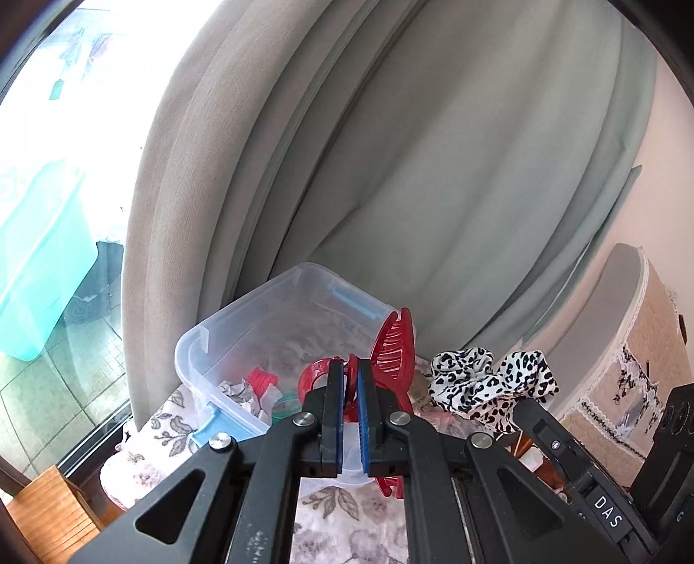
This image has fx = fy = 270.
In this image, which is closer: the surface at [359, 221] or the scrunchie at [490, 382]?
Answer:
The scrunchie at [490, 382]
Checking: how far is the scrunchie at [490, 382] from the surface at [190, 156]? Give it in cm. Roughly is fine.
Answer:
28 cm
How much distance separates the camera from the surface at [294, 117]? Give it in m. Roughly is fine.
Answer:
0.30 m
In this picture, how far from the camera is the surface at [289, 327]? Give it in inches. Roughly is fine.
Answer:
21 in
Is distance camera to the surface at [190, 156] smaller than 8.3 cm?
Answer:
No
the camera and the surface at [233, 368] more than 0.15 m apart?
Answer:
Yes
